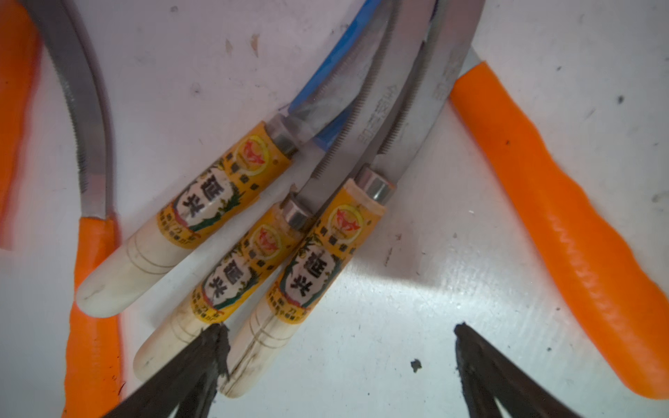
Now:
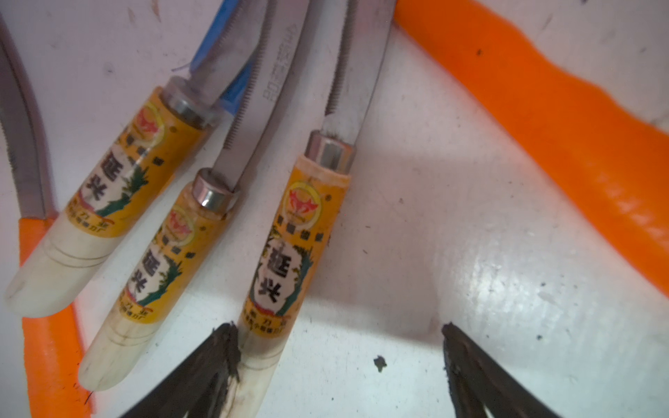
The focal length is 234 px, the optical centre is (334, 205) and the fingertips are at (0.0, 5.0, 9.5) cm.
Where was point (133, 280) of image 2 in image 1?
[212, 287]
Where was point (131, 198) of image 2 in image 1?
[222, 216]
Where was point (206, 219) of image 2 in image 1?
[293, 239]
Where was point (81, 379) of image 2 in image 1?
[137, 371]
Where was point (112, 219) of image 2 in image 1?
[200, 233]
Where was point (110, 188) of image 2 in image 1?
[207, 207]
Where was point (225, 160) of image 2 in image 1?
[312, 187]
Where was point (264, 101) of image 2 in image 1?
[357, 143]
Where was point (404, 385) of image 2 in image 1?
[434, 383]
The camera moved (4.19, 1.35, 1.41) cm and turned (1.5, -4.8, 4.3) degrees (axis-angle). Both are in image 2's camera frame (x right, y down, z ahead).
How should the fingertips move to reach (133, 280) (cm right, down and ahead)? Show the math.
Match in image 1: (212, 287)
Lens distortion: small
Without the rotation = (212, 287) rotated by (-1.5, 4.8, -4.3) degrees = (241, 299)
Disparity in x = 241 - 133 = 108 px
Pixels from centre = 241 - 334 = -93 px
Depth = (focal length * move right - pixels from centre * move ahead) / disparity = (234 * 4.19 - (-93) * 1.41) / 108 = (980.46 - (-131.13)) / 108 = 1111.59 / 108 = 10.3 cm
Right of the camera ~ -8.9 cm
Down from the camera ~ 3.1 cm
Offset = (right, down, depth) - fingertips = (-8.9, 3.1, 10.3) - (0.0, 5.0, 9.5) = (-8.9, -1.9, 0.8) cm
Is that point where the fingertips would close? no
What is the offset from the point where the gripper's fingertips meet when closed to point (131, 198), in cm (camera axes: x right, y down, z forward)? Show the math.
Match in image 1: (222, 216)
Lens distortion: small
Without the rotation = (222, 216) rotated by (-1.5, 4.8, -4.3) degrees = (246, 229)
Disparity in x = 246 - 131 = 115 px
Pixels from centre = 246 - 334 = -88 px
Depth = (focal length * move right - pixels from centre * move ahead) / disparity = (234 * 4.19 - (-88) * 1.41) / 115 = (980.46 - (-124.08)) / 115 = 1104.54 / 115 = 9.6 cm
Right of the camera = (x - centre x) * depth / focal length = (131 - 334) * 9.6 / 234 = -8.3 cm
Down from the camera = (y - centre y) * depth / focal length = (198 - 205) * 9.6 / 234 = -0.3 cm
Offset = (right, down, depth) - fingertips = (-8.3, -0.3, 9.6) - (0.0, 5.0, 9.5) = (-8.3, -5.3, 0.1) cm
Is that point where the fingertips would close? no
